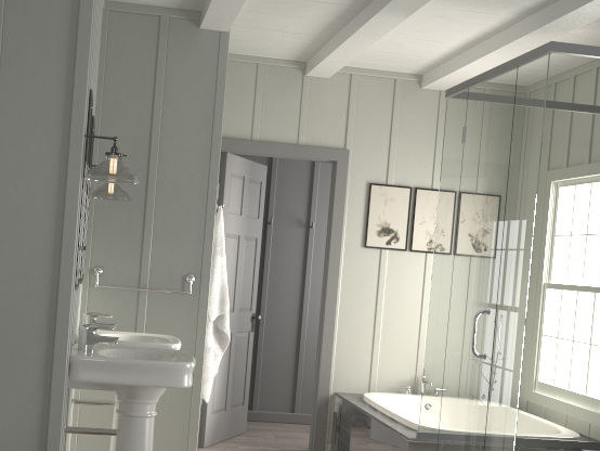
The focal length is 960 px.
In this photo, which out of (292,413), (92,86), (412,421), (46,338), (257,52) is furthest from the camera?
(292,413)

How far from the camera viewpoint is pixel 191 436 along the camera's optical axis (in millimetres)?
5606

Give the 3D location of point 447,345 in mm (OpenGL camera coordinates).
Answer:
(751, -612, -4913)

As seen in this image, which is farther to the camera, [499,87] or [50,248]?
[499,87]

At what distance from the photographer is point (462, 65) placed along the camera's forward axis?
623cm

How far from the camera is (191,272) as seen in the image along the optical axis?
5.64m

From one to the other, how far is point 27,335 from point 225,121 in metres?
3.26

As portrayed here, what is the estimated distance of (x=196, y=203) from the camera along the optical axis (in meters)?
5.66

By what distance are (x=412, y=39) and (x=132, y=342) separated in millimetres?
2617

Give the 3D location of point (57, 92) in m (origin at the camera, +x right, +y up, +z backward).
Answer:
(-0.96, 0.53, -3.79)

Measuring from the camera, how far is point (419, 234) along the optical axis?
698 cm

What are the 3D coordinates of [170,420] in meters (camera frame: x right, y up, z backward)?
(-0.77, -1.15, -5.59)

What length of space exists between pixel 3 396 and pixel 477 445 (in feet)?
7.04

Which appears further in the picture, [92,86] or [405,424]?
[405,424]

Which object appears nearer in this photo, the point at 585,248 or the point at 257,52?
the point at 585,248

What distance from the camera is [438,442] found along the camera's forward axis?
491cm

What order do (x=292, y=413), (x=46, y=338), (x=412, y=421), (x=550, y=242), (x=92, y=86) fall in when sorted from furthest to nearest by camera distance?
(x=292, y=413) → (x=412, y=421) → (x=92, y=86) → (x=550, y=242) → (x=46, y=338)

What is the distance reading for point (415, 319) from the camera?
22.9ft

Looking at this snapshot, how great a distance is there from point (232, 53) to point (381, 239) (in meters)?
1.68

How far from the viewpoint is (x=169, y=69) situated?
5646 mm

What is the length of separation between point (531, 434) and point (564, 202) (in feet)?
3.23

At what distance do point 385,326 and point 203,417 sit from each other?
4.80 ft

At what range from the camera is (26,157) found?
376 cm
